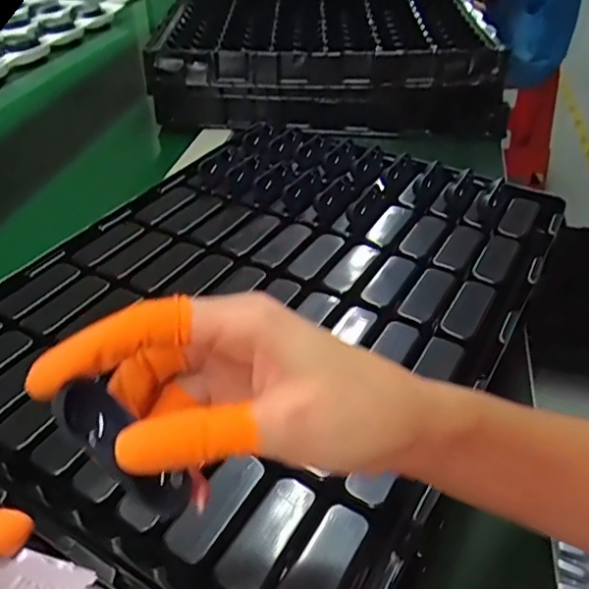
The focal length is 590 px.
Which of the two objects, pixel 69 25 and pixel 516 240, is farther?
pixel 69 25

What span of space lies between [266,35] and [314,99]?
0.165m

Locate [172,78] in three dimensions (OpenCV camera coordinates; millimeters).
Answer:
(-156, -276, 749)

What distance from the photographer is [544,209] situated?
21.83 inches

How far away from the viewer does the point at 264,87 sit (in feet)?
2.490

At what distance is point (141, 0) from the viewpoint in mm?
1420

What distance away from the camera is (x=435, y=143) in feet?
2.585

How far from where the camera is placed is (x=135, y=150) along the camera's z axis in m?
0.800

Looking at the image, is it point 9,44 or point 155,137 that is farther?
point 9,44

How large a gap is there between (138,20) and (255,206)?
1163mm

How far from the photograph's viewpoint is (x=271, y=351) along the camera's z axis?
0.213m

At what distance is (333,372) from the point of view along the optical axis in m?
0.212

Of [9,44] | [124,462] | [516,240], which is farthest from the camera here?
[9,44]

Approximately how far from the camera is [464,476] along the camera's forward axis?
10.34 inches

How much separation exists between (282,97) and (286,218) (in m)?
0.312

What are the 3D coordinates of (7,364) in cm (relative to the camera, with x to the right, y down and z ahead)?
(-18.5, 4.5, 38.4)

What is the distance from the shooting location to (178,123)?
0.788m

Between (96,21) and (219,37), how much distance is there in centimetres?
48.6

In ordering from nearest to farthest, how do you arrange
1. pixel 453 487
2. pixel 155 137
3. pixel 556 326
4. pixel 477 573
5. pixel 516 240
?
pixel 453 487 → pixel 477 573 → pixel 516 240 → pixel 155 137 → pixel 556 326

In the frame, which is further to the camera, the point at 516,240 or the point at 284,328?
the point at 516,240

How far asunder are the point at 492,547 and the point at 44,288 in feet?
1.142

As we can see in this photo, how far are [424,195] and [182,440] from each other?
1.277ft

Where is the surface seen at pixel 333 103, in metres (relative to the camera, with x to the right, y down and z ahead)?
(0.051, -0.250, 0.772)
